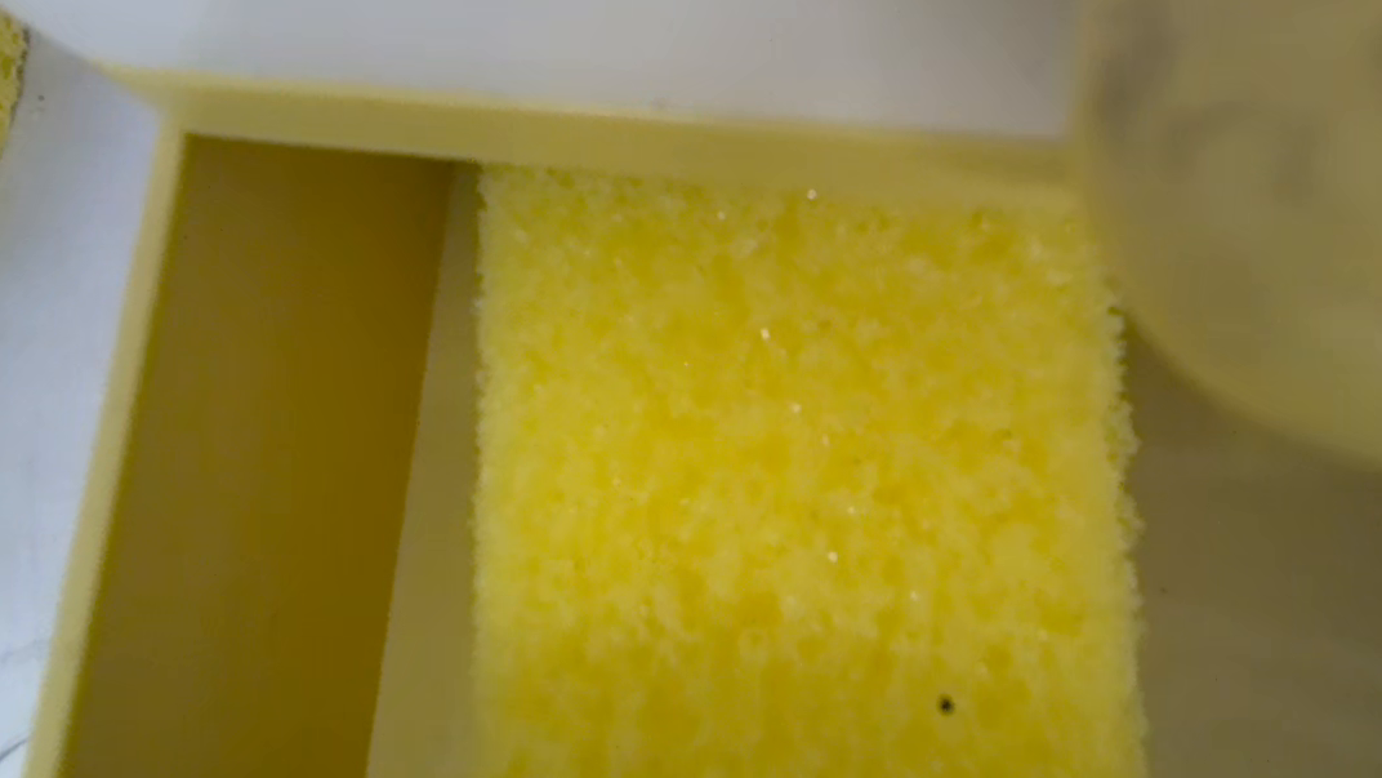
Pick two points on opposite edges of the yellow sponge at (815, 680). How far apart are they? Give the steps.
Real size ≈ 6.5 cm
Endpoints: (475, 680), (1135, 680)
Size in the image = 1135 - 475 = 660 px
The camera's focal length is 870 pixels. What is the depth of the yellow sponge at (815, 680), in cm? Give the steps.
Depth = focal length × real size / size in the image = 870 × 6.5 / 660 = 8.6 cm
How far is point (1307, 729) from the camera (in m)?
0.122
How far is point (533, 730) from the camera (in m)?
0.086
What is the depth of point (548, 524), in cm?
8.9
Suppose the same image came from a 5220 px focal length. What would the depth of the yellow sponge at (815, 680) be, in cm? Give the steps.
Depth = focal length × real size / size in the image = 5220 × 6.5 / 660 = 51.4 cm
